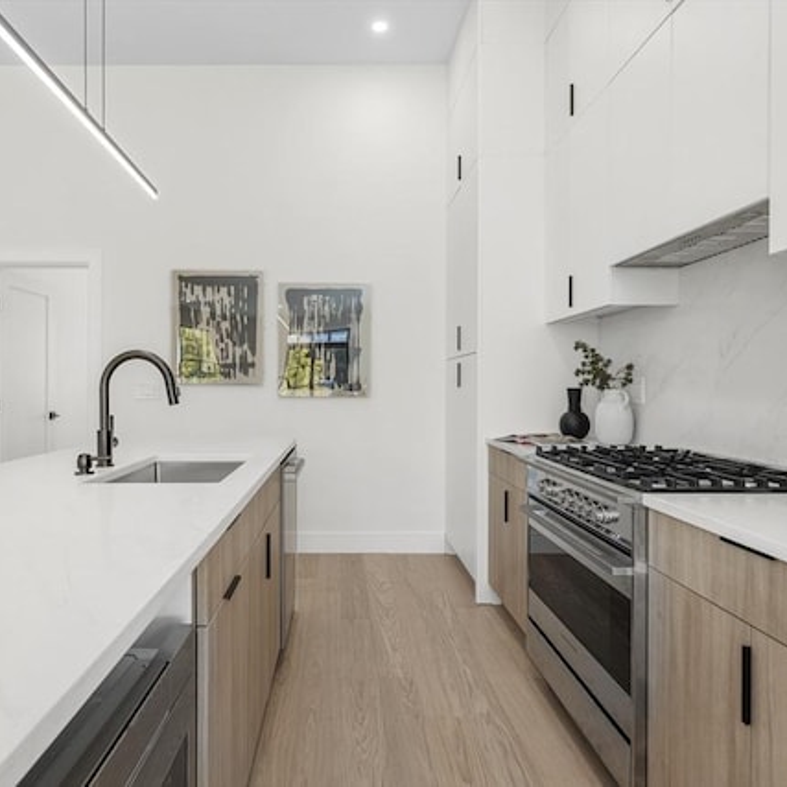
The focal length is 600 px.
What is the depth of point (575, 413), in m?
3.039
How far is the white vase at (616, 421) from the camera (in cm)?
275.2
